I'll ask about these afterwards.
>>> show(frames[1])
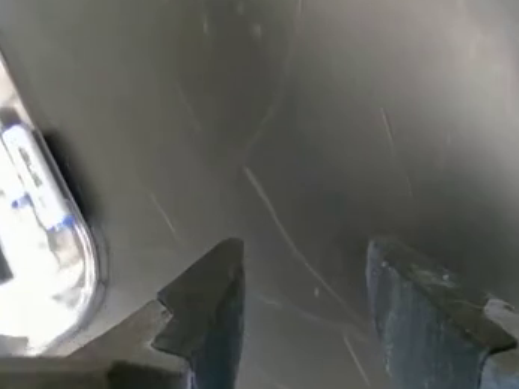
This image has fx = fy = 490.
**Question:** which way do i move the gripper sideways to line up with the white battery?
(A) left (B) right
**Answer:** A

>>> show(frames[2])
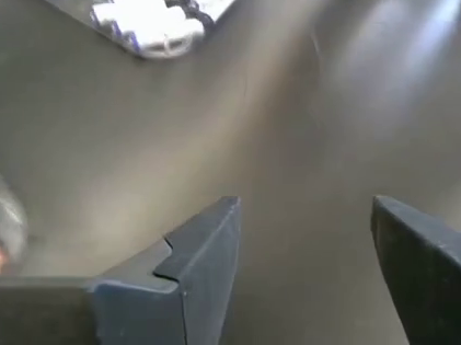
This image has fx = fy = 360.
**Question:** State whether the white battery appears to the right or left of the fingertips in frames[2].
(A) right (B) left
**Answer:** B

